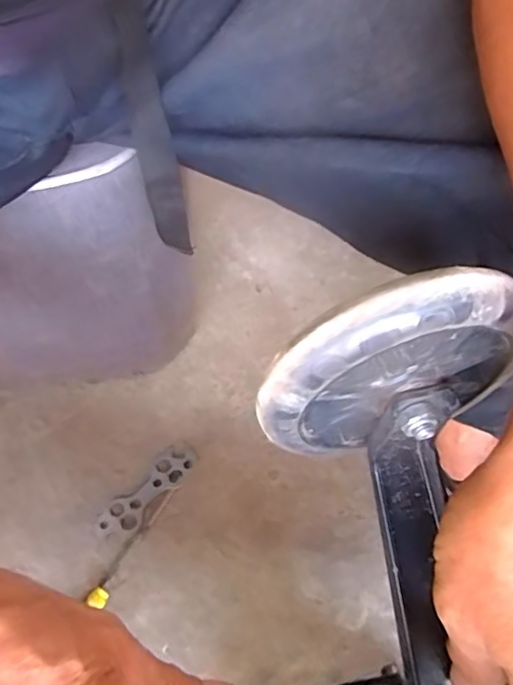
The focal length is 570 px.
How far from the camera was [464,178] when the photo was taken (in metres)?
0.267

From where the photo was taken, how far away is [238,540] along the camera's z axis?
593 mm

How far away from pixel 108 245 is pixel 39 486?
0.304 meters

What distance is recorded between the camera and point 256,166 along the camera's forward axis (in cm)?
34.3

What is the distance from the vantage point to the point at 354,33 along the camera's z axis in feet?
0.933

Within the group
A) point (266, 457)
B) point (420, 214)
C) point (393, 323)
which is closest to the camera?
point (393, 323)

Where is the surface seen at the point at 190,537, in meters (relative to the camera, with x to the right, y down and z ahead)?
(-0.068, 0.203, 0.595)

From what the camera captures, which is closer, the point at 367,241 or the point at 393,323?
the point at 393,323

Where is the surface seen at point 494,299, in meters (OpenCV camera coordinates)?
(0.075, -0.013, 0.177)

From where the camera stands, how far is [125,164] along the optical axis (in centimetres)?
41.9

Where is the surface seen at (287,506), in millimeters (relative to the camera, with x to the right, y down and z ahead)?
(34, 175, 606)

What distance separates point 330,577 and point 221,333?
0.307 metres

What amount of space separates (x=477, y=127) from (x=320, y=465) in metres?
0.441

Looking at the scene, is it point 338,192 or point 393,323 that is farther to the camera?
point 338,192

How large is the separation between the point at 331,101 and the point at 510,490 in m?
0.234

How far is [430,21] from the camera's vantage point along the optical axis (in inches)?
10.32

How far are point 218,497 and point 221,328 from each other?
0.682ft

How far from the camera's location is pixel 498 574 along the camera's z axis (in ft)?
0.529

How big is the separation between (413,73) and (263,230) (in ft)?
1.737

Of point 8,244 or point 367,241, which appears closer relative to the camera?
point 367,241

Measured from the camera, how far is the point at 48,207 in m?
0.423

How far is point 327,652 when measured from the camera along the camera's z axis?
1.756 ft

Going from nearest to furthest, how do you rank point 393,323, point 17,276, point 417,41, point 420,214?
point 393,323 → point 417,41 → point 420,214 → point 17,276
